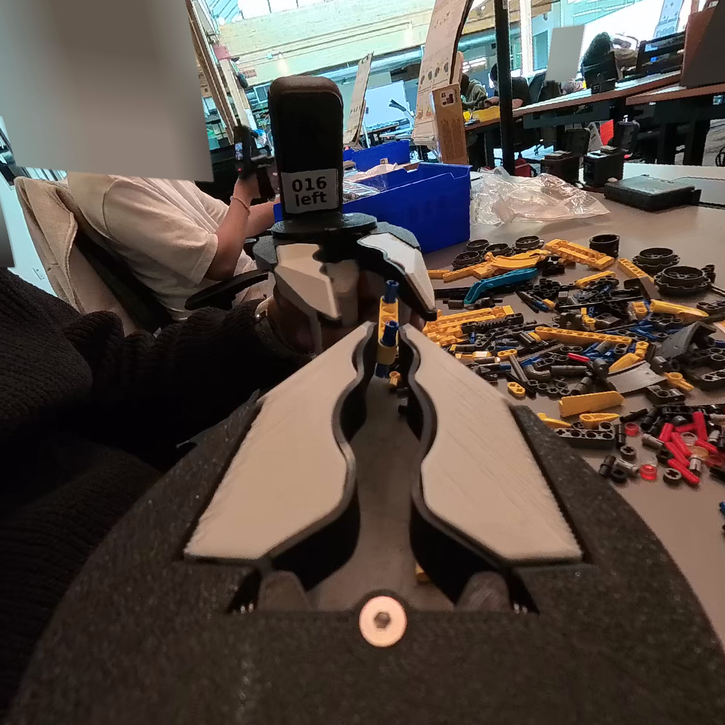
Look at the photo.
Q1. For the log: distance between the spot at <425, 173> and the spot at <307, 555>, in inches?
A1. I get 29.6 in.

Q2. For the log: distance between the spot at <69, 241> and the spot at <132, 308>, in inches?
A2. I get 8.2 in.

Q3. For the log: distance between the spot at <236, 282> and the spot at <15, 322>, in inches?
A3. I get 30.8 in.

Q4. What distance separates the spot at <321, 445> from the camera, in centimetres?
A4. Around 8.5 cm.

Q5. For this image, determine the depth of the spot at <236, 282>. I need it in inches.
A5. Its depth is about 40.2 in.

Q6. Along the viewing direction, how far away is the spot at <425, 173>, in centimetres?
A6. I'd estimate 71.1 cm.

